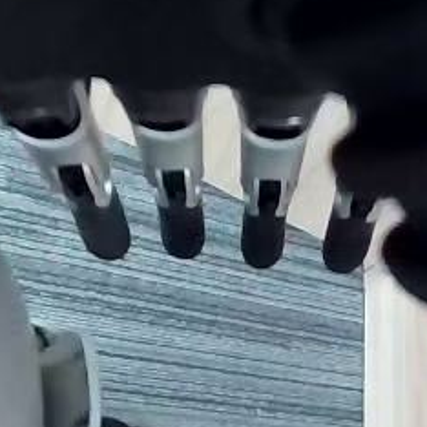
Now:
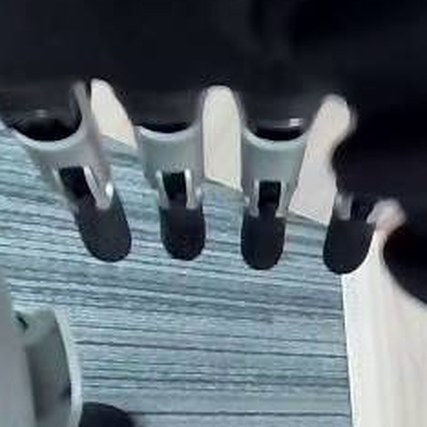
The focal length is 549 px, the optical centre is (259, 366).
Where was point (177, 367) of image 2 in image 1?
[189, 386]
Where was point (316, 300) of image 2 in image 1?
[336, 329]
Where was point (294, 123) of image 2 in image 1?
on the gripper
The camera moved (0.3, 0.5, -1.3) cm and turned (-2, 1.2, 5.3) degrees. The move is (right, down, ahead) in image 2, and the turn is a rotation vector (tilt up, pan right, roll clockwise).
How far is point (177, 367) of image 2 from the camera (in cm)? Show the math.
Match in image 1: (189, 386)
Lens distortion: small
With the camera's turn undone = (189, 386) rotated by (2, -1.2, -5.3) degrees = (179, 374)
Parallax in y = 374 - 367 = 7 px, too small to triangulate
Estimated depth ~ 51.5 cm
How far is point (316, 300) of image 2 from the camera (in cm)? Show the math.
Match in image 1: (336, 329)
Lens distortion: small
With the camera's turn undone = (336, 329) rotated by (2, -1.2, -5.3) degrees = (320, 303)
Parallax in x = 320 - 316 = 4 px, too small to triangulate
Estimated depth ~ 59.0 cm
